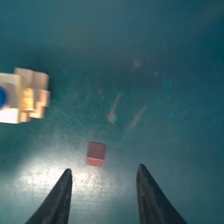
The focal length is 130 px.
1. How wide is the brown cube located at x=95, y=154 where the fingers would close on it? Report lengths in centimetres.
3.1
2. From this vantage point, how far off is the brown cube located at x=95, y=154? Report lengths in centimetres.
21.9
